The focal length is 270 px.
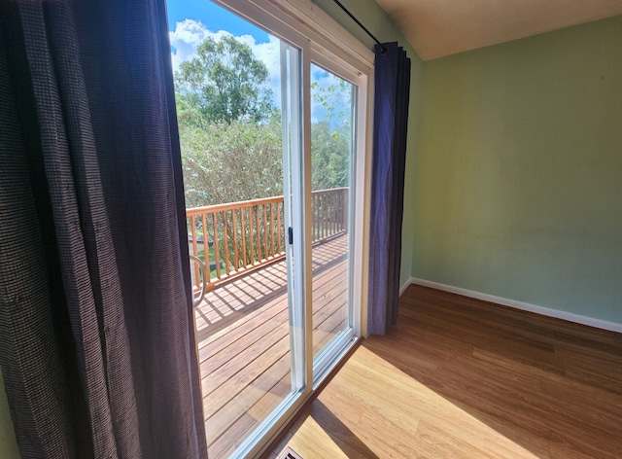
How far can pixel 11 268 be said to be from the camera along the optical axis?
0.44 m

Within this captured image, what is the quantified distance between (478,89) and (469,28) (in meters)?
0.57

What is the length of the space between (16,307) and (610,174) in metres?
3.23

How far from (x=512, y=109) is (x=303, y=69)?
2086mm

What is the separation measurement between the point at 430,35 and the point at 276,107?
1683 millimetres

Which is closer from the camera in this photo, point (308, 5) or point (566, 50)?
point (308, 5)

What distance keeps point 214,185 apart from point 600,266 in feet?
9.74

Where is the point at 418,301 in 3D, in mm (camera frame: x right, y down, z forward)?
(1079, 728, 2717)

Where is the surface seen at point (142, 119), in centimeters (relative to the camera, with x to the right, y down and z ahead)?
(-36, -24, 58)

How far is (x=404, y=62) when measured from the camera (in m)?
1.80

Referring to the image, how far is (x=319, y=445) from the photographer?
133 cm

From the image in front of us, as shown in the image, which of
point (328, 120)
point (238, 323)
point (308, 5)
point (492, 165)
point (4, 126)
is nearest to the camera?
point (4, 126)

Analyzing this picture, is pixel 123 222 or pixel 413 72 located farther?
pixel 413 72

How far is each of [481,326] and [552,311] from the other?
73cm

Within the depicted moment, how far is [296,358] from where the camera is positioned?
157cm

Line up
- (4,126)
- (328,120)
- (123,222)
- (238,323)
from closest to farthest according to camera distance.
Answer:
1. (4,126)
2. (123,222)
3. (328,120)
4. (238,323)

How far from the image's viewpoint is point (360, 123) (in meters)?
1.82

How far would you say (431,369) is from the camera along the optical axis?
1.82 metres

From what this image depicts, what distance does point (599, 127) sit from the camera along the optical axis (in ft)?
6.70

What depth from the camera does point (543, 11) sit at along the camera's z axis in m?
1.83

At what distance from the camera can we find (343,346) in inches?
79.2

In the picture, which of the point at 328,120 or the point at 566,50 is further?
the point at 566,50

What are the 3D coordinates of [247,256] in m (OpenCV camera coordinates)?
(-0.60, 0.25, 2.54)
